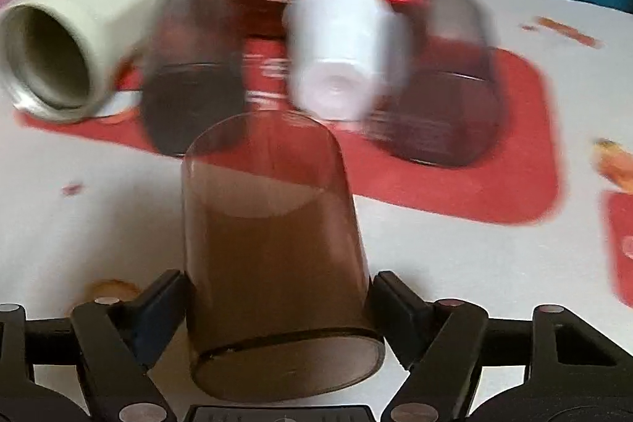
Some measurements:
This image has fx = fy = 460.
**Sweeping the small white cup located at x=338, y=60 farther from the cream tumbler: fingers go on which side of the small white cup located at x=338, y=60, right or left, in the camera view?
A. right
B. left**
B

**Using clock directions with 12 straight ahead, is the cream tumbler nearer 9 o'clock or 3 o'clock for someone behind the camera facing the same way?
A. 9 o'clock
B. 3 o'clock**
A

